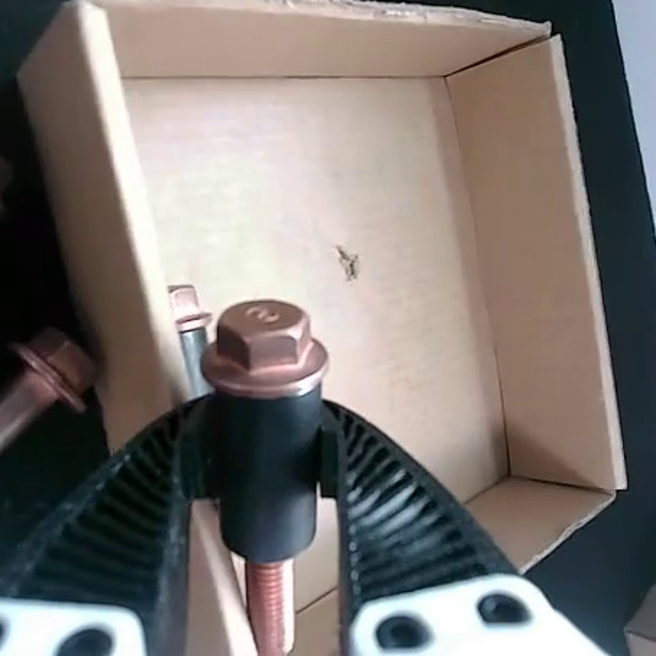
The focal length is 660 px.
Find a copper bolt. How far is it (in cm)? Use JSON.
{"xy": [257, 349], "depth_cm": 10.9}
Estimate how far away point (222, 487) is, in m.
0.121
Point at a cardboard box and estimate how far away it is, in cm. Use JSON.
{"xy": [313, 164], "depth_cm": 22.7}
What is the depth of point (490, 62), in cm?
26.4
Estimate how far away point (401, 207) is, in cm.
25.6
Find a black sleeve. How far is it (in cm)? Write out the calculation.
Location: (265, 468)
Endpoints: (205, 473), (320, 475)
Apparent size = √((320 - 205)² + (475 - 473)²) = 115 px
Physical size ≈ 2.1 cm
Depth = focal length · physical size / apparent size = 660 · 2.1 / 115 = 12.1 cm
